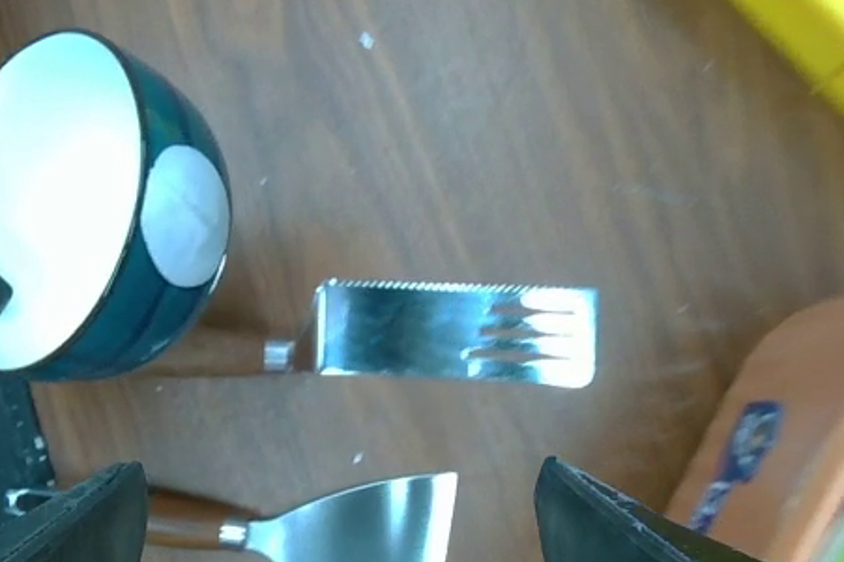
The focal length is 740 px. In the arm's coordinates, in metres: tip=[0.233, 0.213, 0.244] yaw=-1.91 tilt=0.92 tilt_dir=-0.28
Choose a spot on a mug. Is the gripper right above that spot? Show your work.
Mug: at (83, 180)
Going straight down, the gripper lands at: (382, 441)
Offset right in the image ≈ -0.099 m
Offset up in the image ≈ 0.095 m
Image right, in the arm's axes = (cos(yaw), sin(yaw)) = (cos(-1.91), sin(-1.91)) = (-0.333, -0.943)
Image up, in the arm's axes = (-sin(yaw), cos(yaw)) = (0.943, -0.333)
Move = offset right * image right + offset up * image up = -0.099 * (-0.333, -0.943) + 0.095 * (0.943, -0.333) = (0.123, 0.062) m
New position = tip + move = (0.233, 0.213) + (0.123, 0.062) = (0.356, 0.275) m
Length of the move = sqrt(0.123^2 + 0.062^2) = 0.138 m
Lined up (within 0.02 m)? 0.138 >= 0.02, so no
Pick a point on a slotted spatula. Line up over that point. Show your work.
Slotted spatula: at (440, 330)
Going straight down, the gripper lands at: (382, 441)
Offset right in the image ≈ 0.029 m
Offset up in the image ≈ 0.056 m
Image right, in the arm's axes = (cos(yaw), sin(yaw)) = (cos(-1.91), sin(-1.91)) = (-0.333, -0.943)
Image up, in the arm's axes = (-sin(yaw), cos(yaw)) = (0.943, -0.333)
Move = offset right * image right + offset up * image up = 0.029 * (-0.333, -0.943) + 0.056 * (0.943, -0.333) = (0.043, -0.046) m
New position = tip + move = (0.233, 0.213) + (0.043, -0.046) = (0.276, 0.167) m
Length of the move = sqrt(0.043^2 + (-0.046)^2) = 0.063 m
Lined up already (within 0.02 m)? 0.063 >= 0.02, so no
